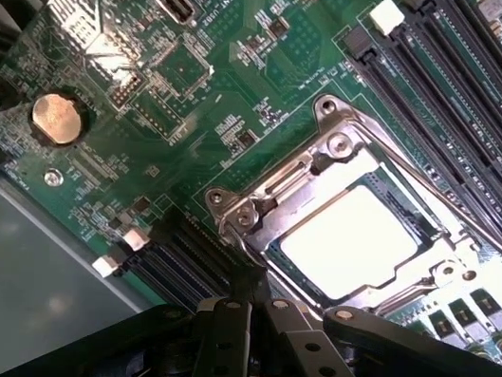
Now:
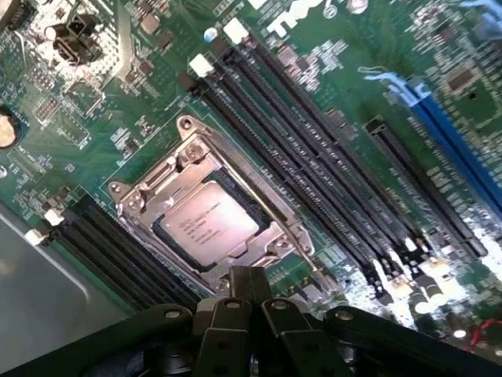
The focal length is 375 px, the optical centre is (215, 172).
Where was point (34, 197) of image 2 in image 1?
[99, 212]
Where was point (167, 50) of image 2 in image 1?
[313, 2]
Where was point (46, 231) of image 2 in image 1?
[122, 257]
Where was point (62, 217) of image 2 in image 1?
[147, 239]
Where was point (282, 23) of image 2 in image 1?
out of view
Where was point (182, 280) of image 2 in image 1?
hidden
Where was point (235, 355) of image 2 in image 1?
on the gripper
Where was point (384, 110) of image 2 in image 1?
out of view
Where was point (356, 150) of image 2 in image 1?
out of view
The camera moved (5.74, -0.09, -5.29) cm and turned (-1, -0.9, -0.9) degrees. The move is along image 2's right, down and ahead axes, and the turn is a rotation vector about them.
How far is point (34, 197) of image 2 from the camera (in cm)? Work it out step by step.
In image 1: (99, 212)
Lens distortion: small
With the camera's turn undone = (99, 212) rotated by (1, 0.9, 0.9) degrees = (105, 203)
Shift in x = 105 - 34 = 71 px
Pixels from centre = 105 - 215 = -110 px
Depth = (focal length * move right - pixels from centre * move ahead) / shift = (375 * 5.74 - (-110) * (-5.29)) / 71 = (2152.5 - 581.9) / 71 = 1570.6 / 71 = 22.1 cm
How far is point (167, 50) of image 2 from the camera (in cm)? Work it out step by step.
In image 1: (313, 2)
Lens distortion: small
With the camera's turn undone = (313, 2) rotated by (1, 0.9, 0.9) degrees = (323, -5)
Shift in x = 323 - 167 = 156 px
Pixels from centre = 323 - 215 = 108 px
Depth = (focal length * move right - pixels from centre * move ahead) / shift = (375 * 5.74 - 108 * (-5.29)) / 156 = (2152.5 - (-571.32)) / 156 = 2723.82 / 156 = 17.5 cm
